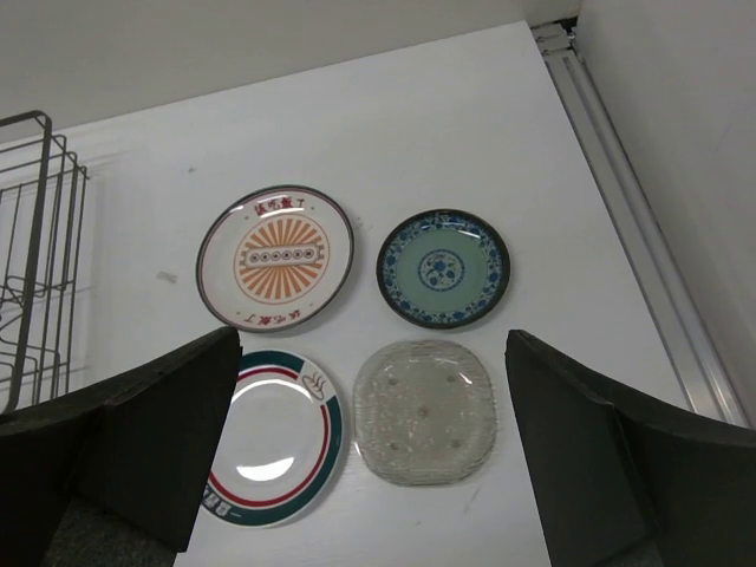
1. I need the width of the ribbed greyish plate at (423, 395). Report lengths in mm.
146mm
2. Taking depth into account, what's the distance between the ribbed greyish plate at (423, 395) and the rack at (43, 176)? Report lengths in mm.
517mm
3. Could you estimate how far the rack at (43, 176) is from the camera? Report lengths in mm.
550mm
